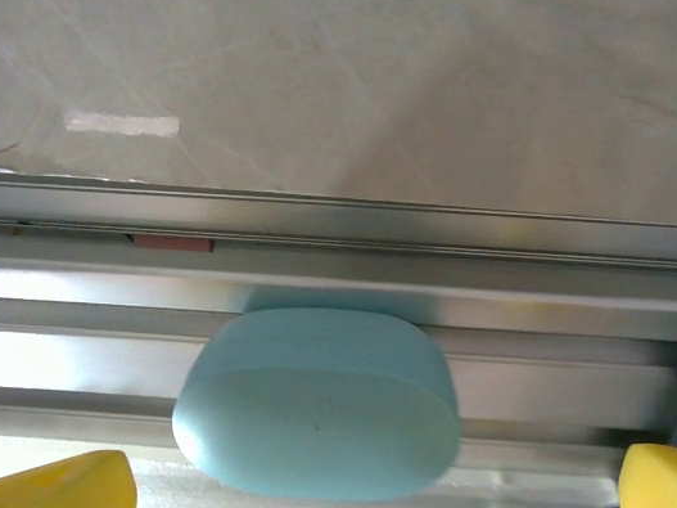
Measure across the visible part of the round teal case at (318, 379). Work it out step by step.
True size ≈ 4.7 cm
Edge pixels: (314, 498), (321, 290)
Size in pixels = sqrt((321 - 314)^2 + (498 - 290)^2) = 208 px
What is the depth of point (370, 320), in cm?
10.7
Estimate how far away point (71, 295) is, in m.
0.113
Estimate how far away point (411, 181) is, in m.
0.095
